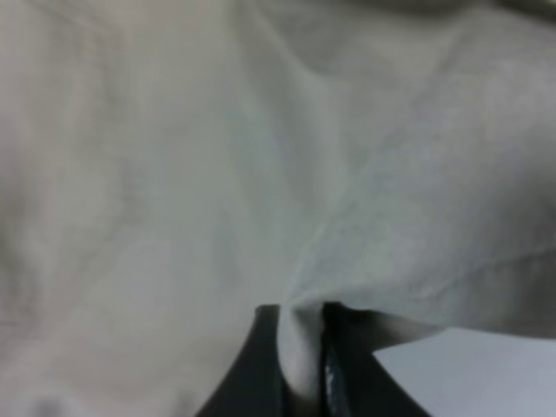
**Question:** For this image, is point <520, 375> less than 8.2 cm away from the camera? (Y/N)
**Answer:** N.

